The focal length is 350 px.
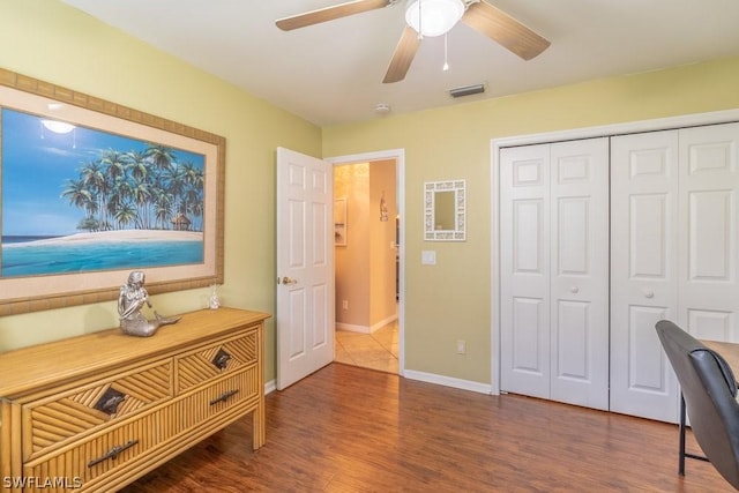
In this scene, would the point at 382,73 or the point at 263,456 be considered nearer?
the point at 263,456

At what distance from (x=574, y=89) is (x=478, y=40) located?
1047mm

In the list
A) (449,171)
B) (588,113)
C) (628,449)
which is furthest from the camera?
(449,171)

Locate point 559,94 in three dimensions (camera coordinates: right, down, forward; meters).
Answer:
(1.43, -1.15, 2.63)

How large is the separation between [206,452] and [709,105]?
3797 millimetres

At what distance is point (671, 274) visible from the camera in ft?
7.73

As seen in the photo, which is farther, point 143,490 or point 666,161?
point 666,161

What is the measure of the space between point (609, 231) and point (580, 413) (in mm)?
1337

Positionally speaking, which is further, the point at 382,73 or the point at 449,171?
the point at 449,171

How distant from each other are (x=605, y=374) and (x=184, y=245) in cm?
309

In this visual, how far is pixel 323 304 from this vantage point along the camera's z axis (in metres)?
3.41

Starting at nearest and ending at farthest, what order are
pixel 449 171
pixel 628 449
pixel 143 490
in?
pixel 143 490
pixel 628 449
pixel 449 171

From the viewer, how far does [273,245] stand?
3.00 metres

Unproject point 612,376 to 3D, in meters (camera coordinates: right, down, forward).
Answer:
(1.76, 0.95, 2.53)

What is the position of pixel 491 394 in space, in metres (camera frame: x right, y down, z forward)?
(0.99, 1.20, 2.84)

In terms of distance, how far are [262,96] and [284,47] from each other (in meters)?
0.79

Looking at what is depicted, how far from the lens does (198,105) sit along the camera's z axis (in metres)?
2.35

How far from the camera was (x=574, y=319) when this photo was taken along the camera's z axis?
264 cm

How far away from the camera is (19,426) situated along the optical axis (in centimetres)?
117

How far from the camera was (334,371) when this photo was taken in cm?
334

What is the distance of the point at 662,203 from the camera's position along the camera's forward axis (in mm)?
2371

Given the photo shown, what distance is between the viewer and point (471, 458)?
2.00 meters

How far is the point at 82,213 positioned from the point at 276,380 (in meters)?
1.87
